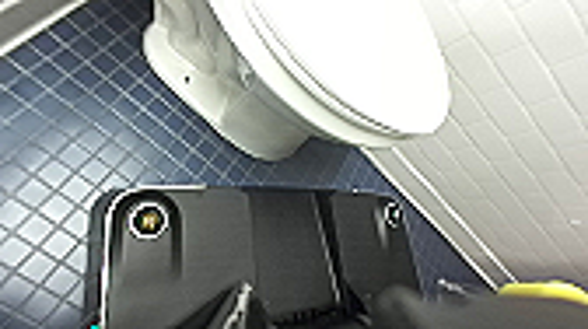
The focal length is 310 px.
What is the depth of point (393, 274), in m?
0.688
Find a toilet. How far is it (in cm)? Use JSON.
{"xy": [292, 71], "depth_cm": 46.7}
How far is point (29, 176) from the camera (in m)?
0.625
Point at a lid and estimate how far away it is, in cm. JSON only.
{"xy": [358, 43], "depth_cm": 52.9}
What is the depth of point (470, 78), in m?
0.776
